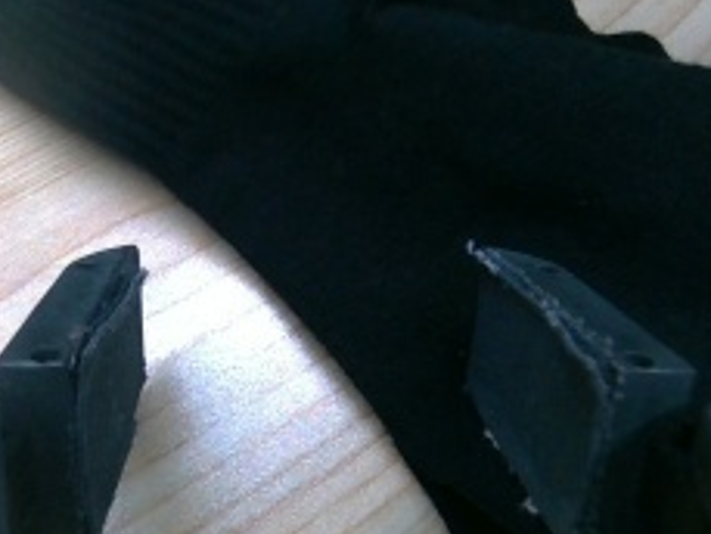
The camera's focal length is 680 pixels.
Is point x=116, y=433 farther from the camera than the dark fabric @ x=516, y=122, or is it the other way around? dark fabric @ x=516, y=122
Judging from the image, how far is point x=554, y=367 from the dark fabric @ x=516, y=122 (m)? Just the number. 0.043
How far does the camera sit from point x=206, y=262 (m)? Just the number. 0.116
